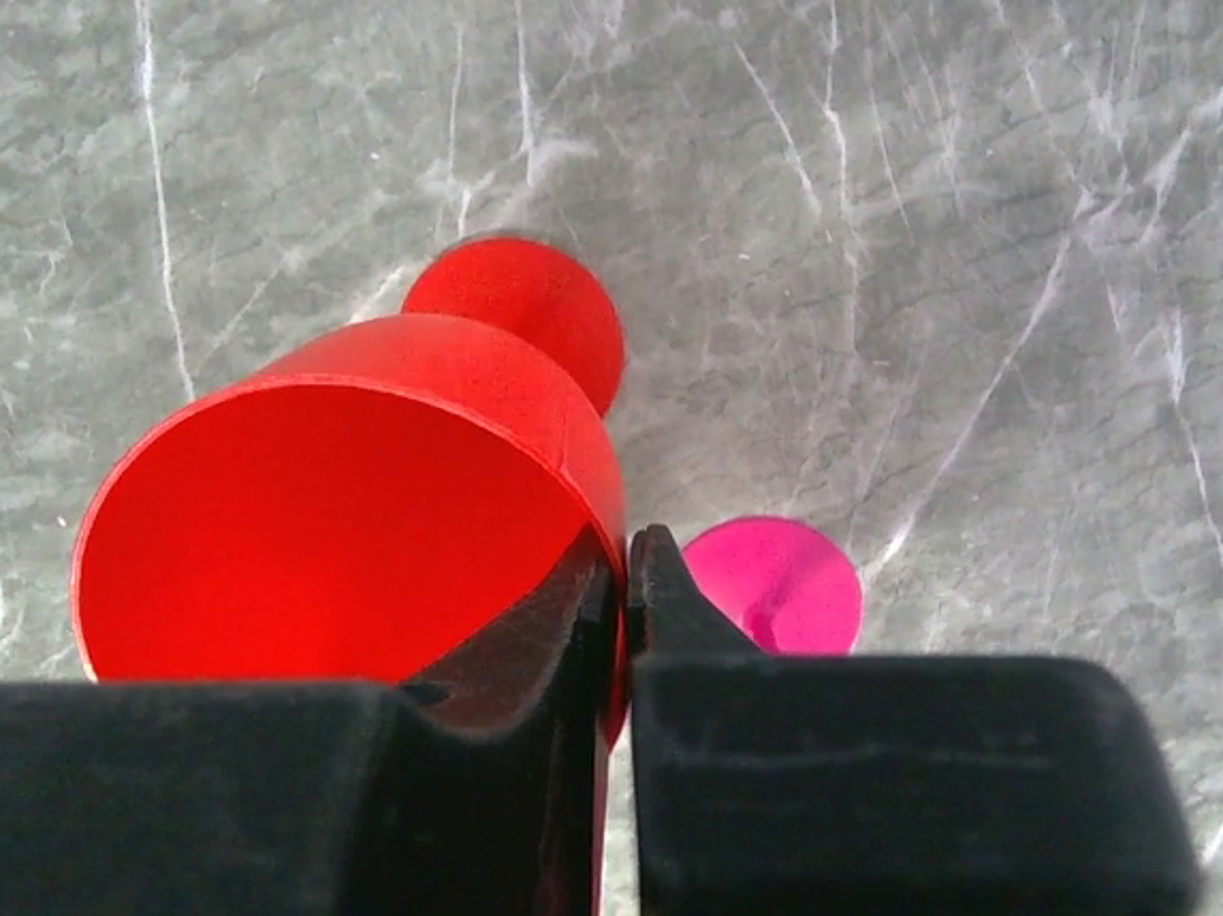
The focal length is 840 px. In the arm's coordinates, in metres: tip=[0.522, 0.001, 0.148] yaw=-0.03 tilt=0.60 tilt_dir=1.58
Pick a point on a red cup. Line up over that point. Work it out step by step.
Red cup: at (331, 517)
Going straight down, the gripper lands at: (662, 371)
Error right in the picture ~ -0.066 m
Error up in the picture ~ -0.008 m
Picture right, in the arm's axes = (cos(yaw), sin(yaw)) = (cos(-0.03), sin(-0.03)) = (1.000, -0.030)
Picture up, in the arm's axes = (-sin(yaw), cos(yaw)) = (0.030, 1.000)
Move = error right * picture right + error up * picture up = -0.066 * (1.000, -0.030) + (-0.008) * (0.030, 1.000) = (-0.066, -0.006) m
New position = tip + move = (0.522, 0.001) + (-0.066, -0.006) = (0.456, -0.005) m
Distance to move = sqrt((-0.066)**2 + (-0.006)**2) = 0.066 m
Lined up before the move (within 0.02 m)? 0.066 >= 0.02, so no
